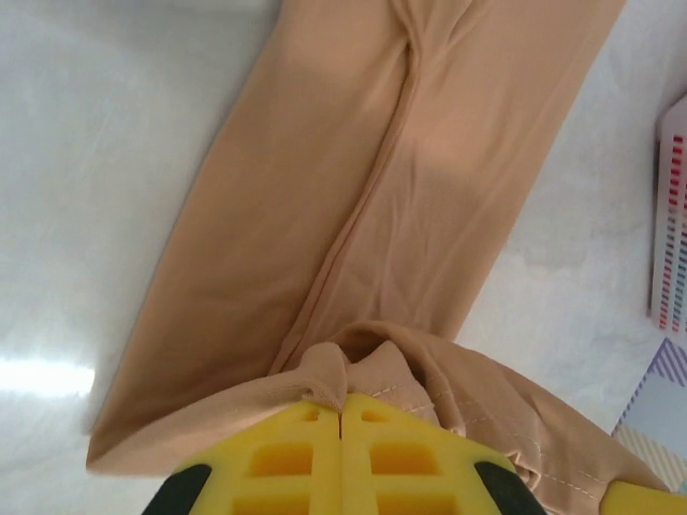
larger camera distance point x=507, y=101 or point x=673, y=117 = point x=673, y=117
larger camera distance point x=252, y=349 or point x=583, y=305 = point x=583, y=305
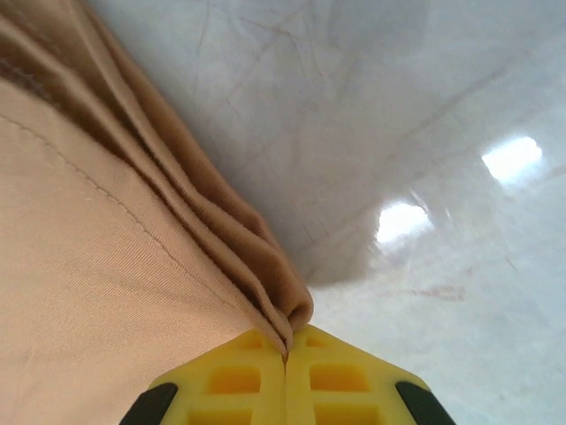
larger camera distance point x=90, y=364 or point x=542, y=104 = point x=90, y=364
